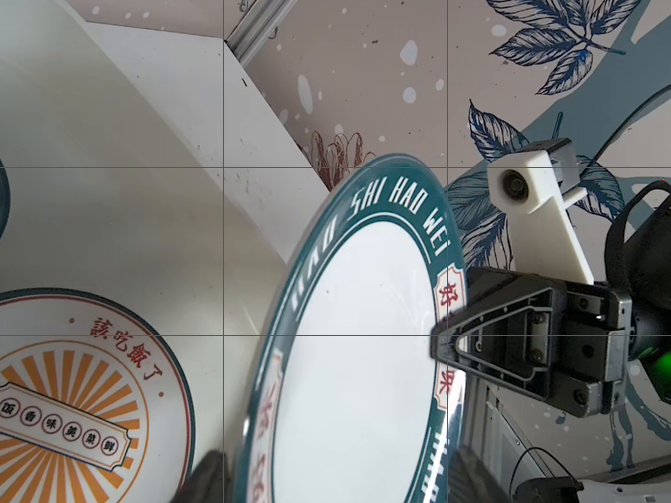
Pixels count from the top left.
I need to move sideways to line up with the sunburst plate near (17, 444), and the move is 18.6 centimeters left.
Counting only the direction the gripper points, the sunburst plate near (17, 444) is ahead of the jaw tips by 10.7 centimeters.
